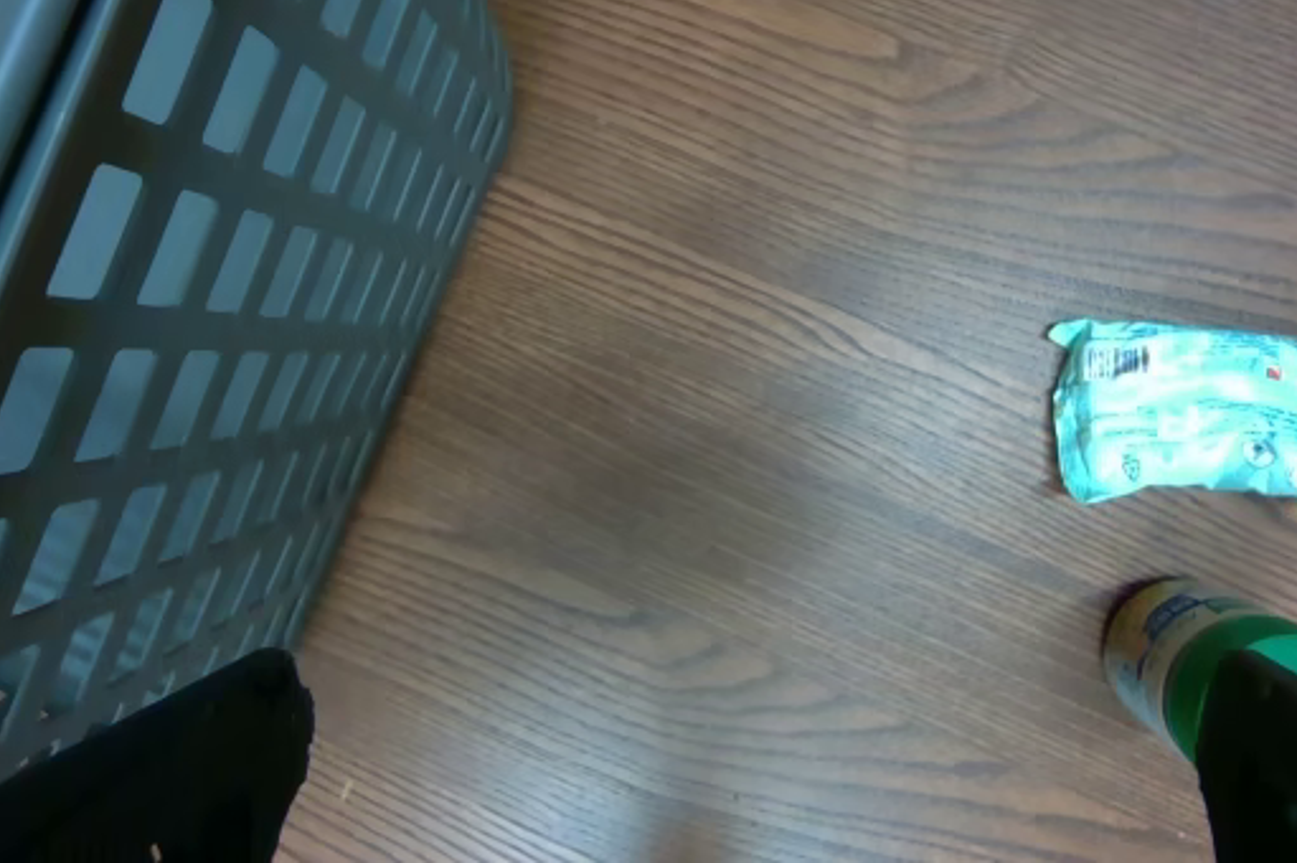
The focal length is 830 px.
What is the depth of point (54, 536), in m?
0.17
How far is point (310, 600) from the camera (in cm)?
37.2
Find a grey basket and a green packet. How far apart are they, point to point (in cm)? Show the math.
Grey basket: pixel (156, 356), depth ≈ 18.1 cm
Green packet: pixel (1194, 407), depth ≈ 33.9 cm
Offset across the image ≈ 32.2 cm
Depth offset = 33.9 - 18.1 = 15.8 cm
Total distance = √(offset across the image² + depth offset²) = √(32.2² + 15.8²) = 35.9 cm
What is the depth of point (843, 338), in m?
0.38
